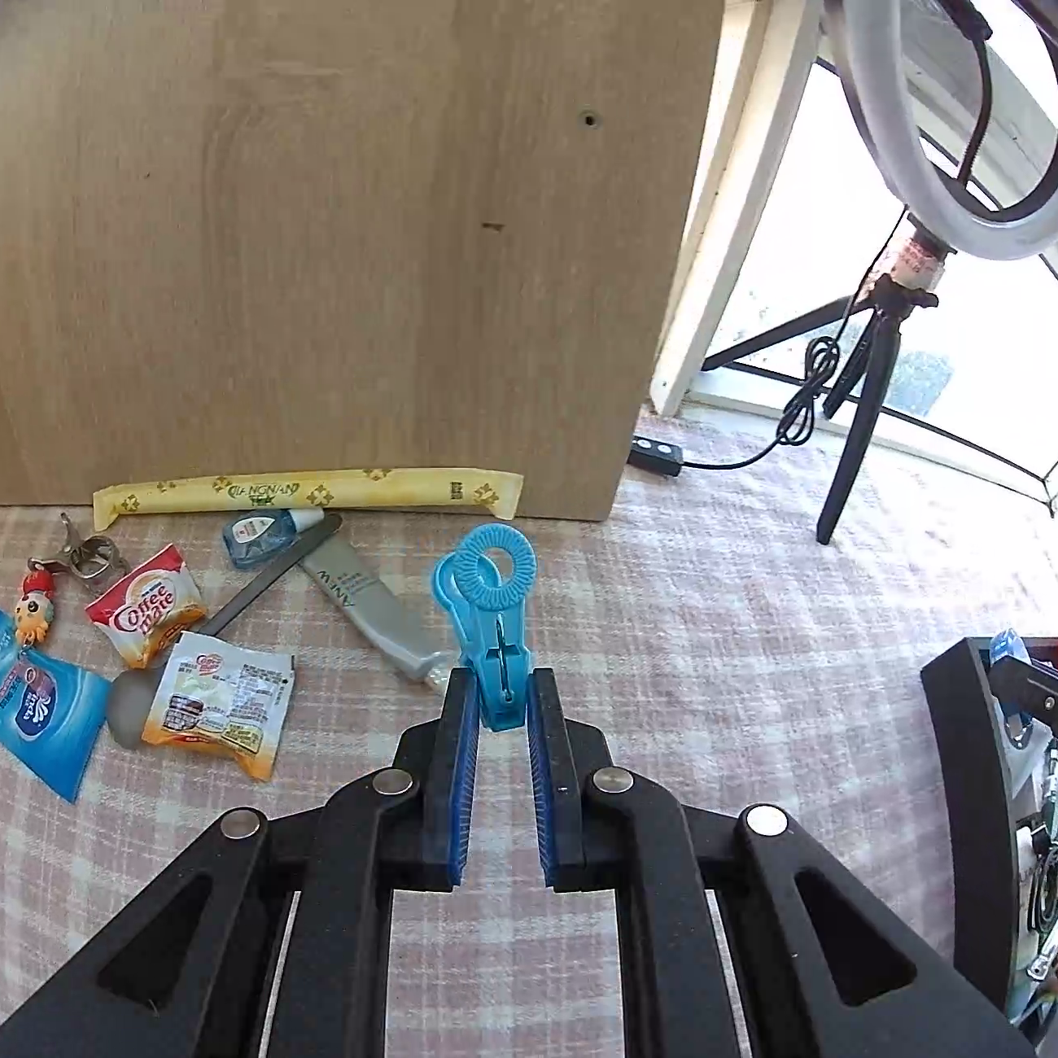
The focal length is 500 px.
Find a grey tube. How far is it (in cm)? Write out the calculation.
Pixel: (338, 570)
Endpoints: (363, 634), (399, 599)
Span in pixels = sqrt((399 - 363)^2 + (634 - 599)^2) = 50 px
Actual span: about 2.7 cm
Depth = focal length * actual span / span in pixels = 500 * 2.7 / 50 = 27.0 cm
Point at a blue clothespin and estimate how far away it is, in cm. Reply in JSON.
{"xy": [487, 608], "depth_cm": 12.7}
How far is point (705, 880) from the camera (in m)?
0.063
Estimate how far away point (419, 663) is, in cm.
24.6
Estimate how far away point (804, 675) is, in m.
0.286
